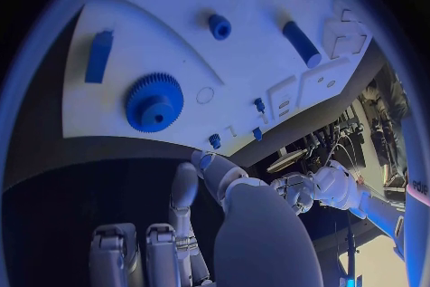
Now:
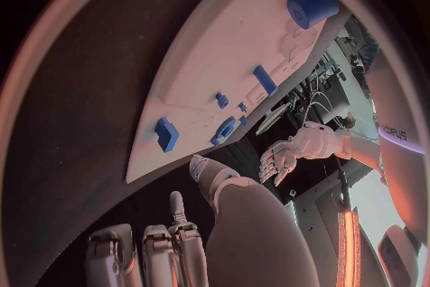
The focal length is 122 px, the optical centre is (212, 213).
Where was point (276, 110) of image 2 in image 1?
[292, 153]
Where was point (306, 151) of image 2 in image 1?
[327, 194]
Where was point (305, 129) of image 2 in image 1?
[329, 168]
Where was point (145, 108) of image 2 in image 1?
moved
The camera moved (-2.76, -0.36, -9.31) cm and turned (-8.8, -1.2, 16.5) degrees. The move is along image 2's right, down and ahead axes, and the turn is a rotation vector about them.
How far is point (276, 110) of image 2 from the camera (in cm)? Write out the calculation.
In image 1: (292, 153)
Lens distortion: too large to triangulate
Depth by eye ≈ 121.6 cm
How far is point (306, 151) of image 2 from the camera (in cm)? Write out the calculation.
In image 1: (327, 194)
Lens distortion: too large to triangulate
Depth by eye ≈ 30.5 cm
